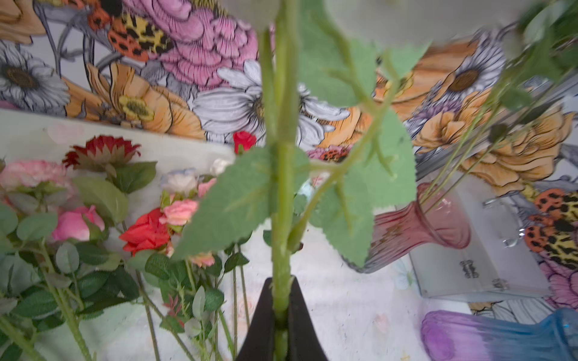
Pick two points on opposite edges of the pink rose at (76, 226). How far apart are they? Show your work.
Physical span ≈ 4.3 cm
Edges: (72, 211), (81, 240)
Span in the image = √((81 − 72)² + (240 − 211)²) = 30 px
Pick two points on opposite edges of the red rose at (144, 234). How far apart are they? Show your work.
Physical span ≈ 4.8 cm
Edges: (138, 218), (149, 248)
Span in the image = √((149 − 138)² + (248 − 218)²) = 32 px
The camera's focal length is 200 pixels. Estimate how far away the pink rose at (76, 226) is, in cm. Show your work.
Depth = focal length × physical span / span in the image = 200 × 4.3 / 30 = 28.7 cm
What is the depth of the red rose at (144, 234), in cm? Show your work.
Depth = focal length × physical span / span in the image = 200 × 4.8 / 32 = 30.0 cm
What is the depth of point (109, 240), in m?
0.323
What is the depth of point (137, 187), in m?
0.354
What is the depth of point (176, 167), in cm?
43.1
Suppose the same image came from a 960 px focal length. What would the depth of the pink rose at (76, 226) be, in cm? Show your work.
Depth = focal length × physical span / span in the image = 960 × 4.3 / 30 = 137.6 cm
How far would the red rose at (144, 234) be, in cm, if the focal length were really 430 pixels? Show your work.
Depth = focal length × physical span / span in the image = 430 × 4.8 / 32 = 64.5 cm
